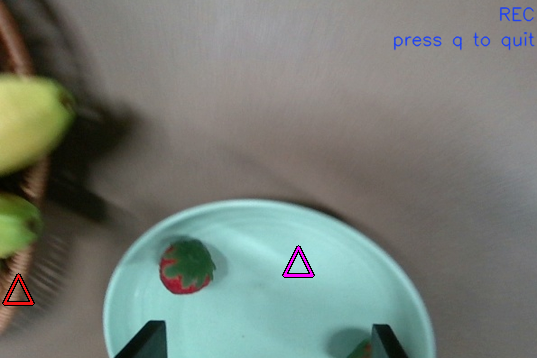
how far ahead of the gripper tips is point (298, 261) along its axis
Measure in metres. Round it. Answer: 0.05 m
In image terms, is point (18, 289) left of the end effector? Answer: yes
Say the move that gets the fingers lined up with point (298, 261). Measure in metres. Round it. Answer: right 0.01 m; up 0.03 m
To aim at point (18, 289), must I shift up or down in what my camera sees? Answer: up
